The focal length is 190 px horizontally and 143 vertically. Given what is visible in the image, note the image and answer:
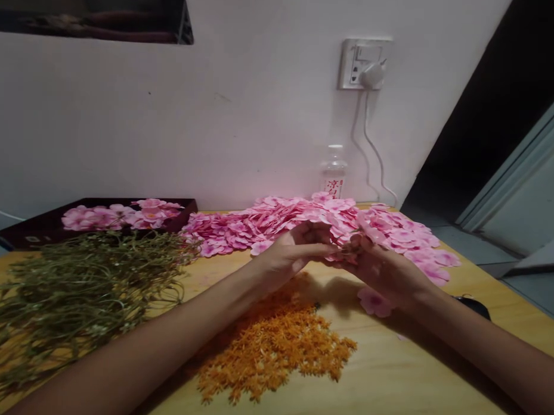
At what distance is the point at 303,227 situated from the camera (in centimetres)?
24.5

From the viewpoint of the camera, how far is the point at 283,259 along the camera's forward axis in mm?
199

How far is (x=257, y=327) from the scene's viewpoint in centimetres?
22.3

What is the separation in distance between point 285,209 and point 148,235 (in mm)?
260

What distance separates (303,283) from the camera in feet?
0.96

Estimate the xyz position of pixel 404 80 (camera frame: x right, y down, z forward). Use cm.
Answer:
(24.7, -32.6, 35.3)

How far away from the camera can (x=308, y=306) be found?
0.829ft

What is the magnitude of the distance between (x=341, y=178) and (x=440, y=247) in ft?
0.93

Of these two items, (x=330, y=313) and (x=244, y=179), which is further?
(x=244, y=179)

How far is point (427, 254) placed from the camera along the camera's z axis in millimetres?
313

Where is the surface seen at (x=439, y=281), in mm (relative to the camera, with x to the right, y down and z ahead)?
(259, 157, 270)

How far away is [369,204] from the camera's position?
1.772 ft

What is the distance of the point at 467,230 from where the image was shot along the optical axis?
1.24 m

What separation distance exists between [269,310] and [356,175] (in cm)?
45.7

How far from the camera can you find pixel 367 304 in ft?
0.82

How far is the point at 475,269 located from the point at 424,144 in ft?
1.26

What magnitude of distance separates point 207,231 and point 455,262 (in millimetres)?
480

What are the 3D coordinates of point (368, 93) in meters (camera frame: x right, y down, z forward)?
(0.178, -0.293, 0.359)

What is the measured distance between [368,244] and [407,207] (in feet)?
5.15
